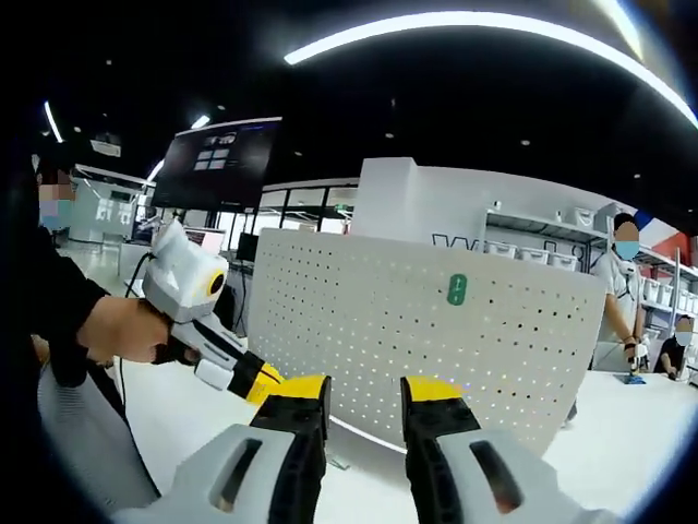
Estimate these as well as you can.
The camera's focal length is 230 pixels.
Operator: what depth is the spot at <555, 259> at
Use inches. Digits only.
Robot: 63.4
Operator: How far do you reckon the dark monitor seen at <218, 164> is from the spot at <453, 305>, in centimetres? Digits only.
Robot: 82.9
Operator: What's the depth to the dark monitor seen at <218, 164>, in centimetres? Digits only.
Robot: 64.8
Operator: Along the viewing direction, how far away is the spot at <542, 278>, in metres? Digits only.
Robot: 0.247
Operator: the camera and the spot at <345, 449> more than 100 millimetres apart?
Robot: yes
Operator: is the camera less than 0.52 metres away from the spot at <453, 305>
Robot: yes
